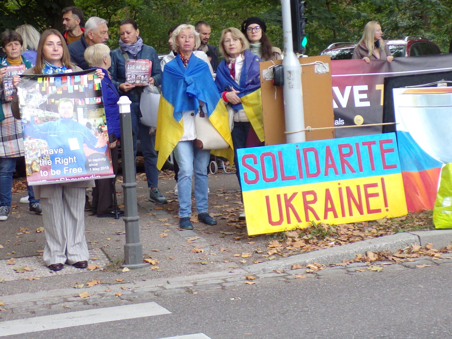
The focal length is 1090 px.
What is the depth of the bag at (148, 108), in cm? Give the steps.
Opposite edges: (151, 85), (146, 125)
Actual size ~ 35.8 cm
Apparent size = sqrt((151 - 146)**2 + (125 - 85)**2) = 40 px
Distance from the camera = focal length * actual size / apparent size = 1090 * 35.8 / 40 = 975.5 cm
